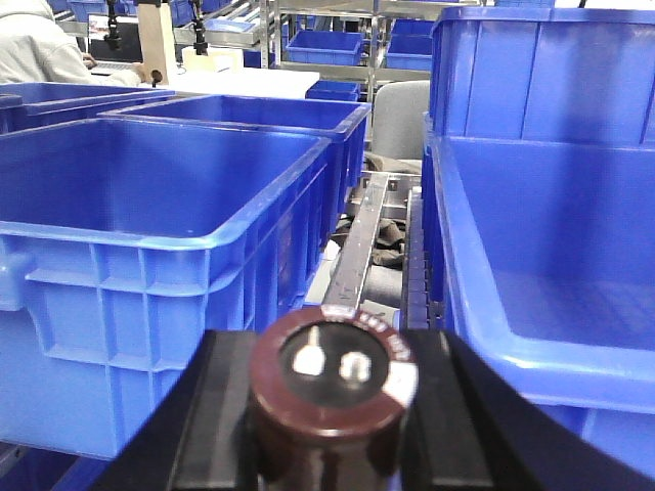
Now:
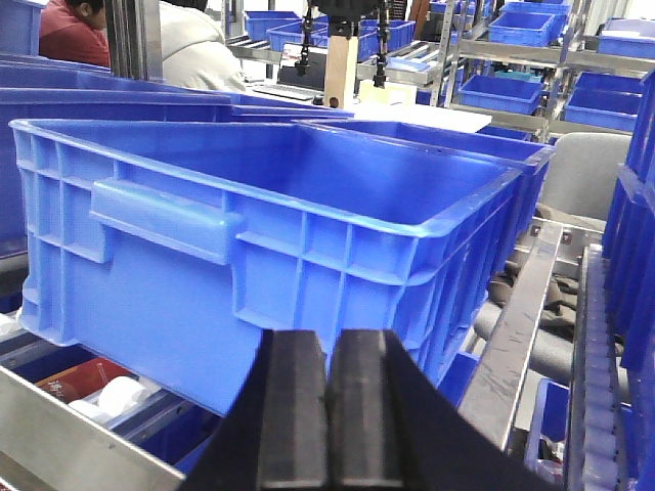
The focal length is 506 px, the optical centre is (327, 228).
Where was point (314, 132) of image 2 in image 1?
[124, 124]
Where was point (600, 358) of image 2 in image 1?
[419, 294]
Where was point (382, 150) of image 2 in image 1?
[200, 136]
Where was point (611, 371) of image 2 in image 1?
[427, 304]
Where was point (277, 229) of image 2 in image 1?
[69, 263]
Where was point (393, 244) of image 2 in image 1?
[189, 258]
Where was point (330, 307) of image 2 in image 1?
[141, 327]
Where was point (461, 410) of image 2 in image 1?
hidden
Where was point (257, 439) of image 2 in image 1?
on the gripper
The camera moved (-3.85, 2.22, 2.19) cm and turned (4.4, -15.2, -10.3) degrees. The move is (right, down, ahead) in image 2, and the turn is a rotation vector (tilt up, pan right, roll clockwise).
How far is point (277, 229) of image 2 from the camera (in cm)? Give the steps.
Match in image 1: (69, 263)
Lens distortion: small
Corrected for the turn = (69, 263) rotated by (-4.4, 15.2, 10.3) degrees = (215, 266)
Parallax in x = 215 - 277 = -62 px
Pixels from centre = 215 - 327 = -112 px
Depth = (focal length * move right - pixels from centre * move ahead) / parallax = (506 * (-3.85) - (-112) * 2.19) / (-62) = (-1948.1 - (-245.28)) / (-62) = -1702.82 / (-62) = 27.5 cm
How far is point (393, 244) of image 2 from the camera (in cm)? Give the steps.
Match in image 1: (189, 258)
Lens distortion: small
Corrected for the turn = (189, 258) rotated by (-4.4, 15.2, 10.3) degrees = (319, 283)
Parallax in x = 319 - 393 = -74 px
Pixels from centre = 319 - 327 = -8 px
Depth = (focal length * move right - pixels from centre * move ahead) / parallax = (506 * (-3.85) - (-8) * 2.19) / (-74) = (-1948.1 - (-17.52)) / (-74) = -1930.58 / (-74) = 26.1 cm
